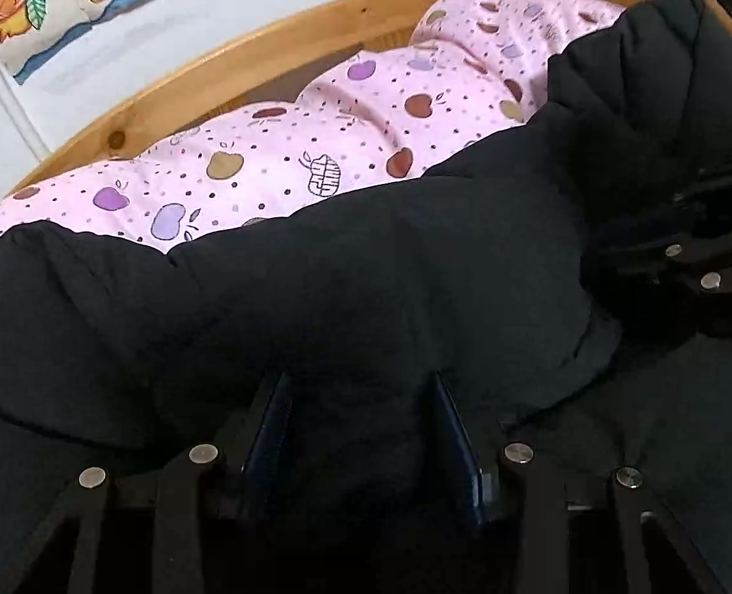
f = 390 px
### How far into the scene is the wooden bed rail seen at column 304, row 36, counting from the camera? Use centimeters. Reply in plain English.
The wooden bed rail seen at column 304, row 36 appears at a camera distance of 31.2 centimeters.

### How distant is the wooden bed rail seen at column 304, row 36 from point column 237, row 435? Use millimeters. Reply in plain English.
From point column 237, row 435 to the wooden bed rail seen at column 304, row 36 it is 369 millimeters.

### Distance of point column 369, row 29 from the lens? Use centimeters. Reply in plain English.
Point column 369, row 29 appears at a camera distance of 33.4 centimeters.

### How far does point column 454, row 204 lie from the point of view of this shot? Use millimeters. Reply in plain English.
The camera sees point column 454, row 204 at a depth of 127 millimeters.

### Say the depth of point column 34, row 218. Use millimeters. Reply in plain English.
Measured from the camera, point column 34, row 218 is 134 millimeters away.

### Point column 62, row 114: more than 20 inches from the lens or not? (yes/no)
No

